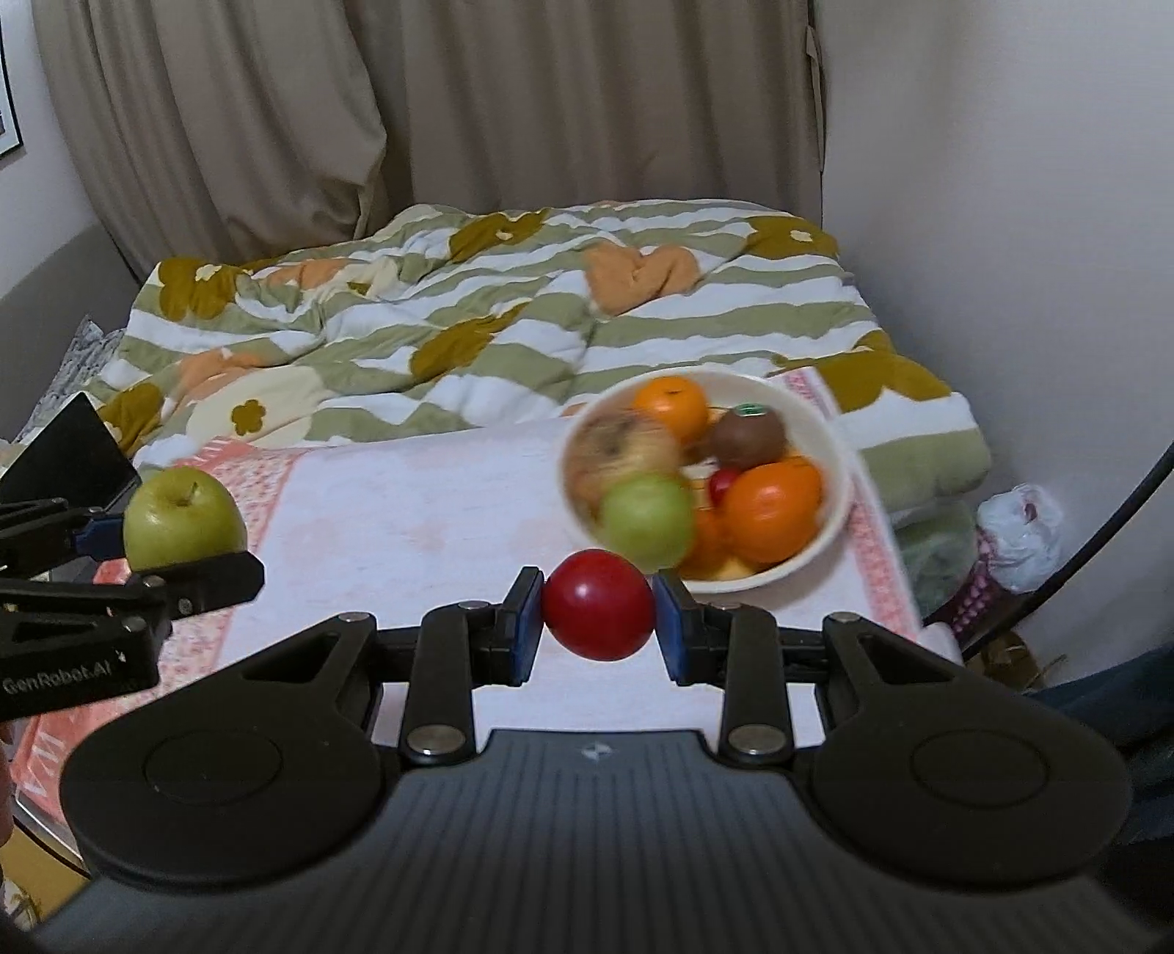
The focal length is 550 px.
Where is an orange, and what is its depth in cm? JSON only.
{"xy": [768, 511], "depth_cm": 30.2}
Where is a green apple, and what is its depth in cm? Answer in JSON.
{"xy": [646, 514], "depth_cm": 28.0}
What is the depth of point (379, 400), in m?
0.799
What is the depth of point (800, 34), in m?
0.948
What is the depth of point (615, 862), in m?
0.039
